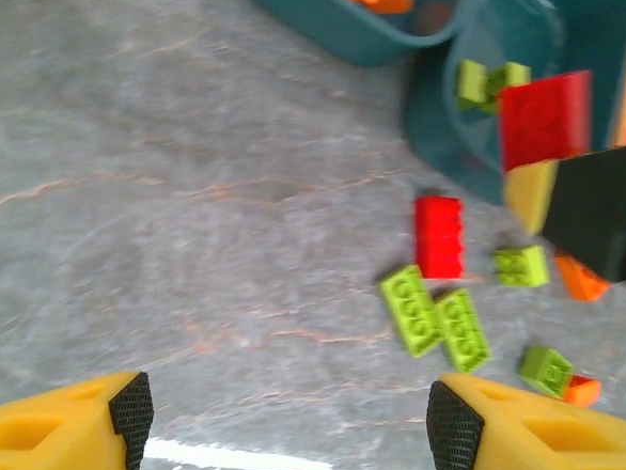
<question>Which is closer to the gripper's fingertips, the red lego seen at (544, 118) or the shorter green lego seen at (458, 320)? Format: JSON</question>
<answer>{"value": "red lego"}</answer>
<question>From the viewpoint of the camera, is the red lego seen at (544, 118) to the right or left of the lime green lego seen at (409, 300)? Format: JSON</question>
<answer>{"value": "right"}</answer>
<question>To bring the lime green lego seen at (409, 300) over to the red lego seen at (544, 118), does the robot need to move it down or up in the image? Format: JSON</question>
<answer>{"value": "up"}</answer>
<question>If we drive the gripper forward 4 inches, do the fingertips go past the point where they'd be even with the lime green lego seen at (409, 300)? Format: JSON</question>
<answer>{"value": false}</answer>
